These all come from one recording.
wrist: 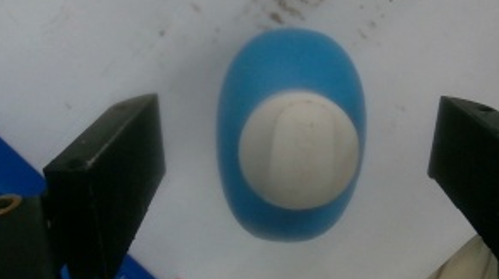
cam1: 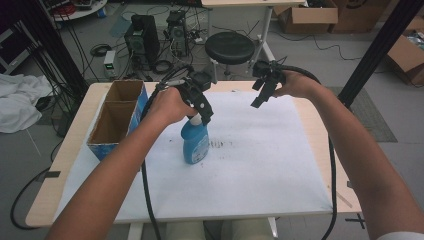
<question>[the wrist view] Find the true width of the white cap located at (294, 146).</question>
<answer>Maybe 3.2 centimetres.</answer>
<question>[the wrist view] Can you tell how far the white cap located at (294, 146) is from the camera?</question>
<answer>Approximately 9.4 centimetres.</answer>
